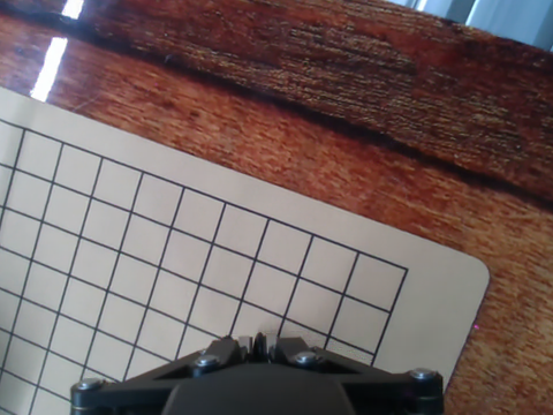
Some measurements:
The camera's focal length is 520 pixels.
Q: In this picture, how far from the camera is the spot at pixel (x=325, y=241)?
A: Roughly 0.257 m.
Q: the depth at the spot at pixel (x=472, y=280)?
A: Roughly 0.246 m.
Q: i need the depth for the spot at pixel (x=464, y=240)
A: Roughly 0.246 m.
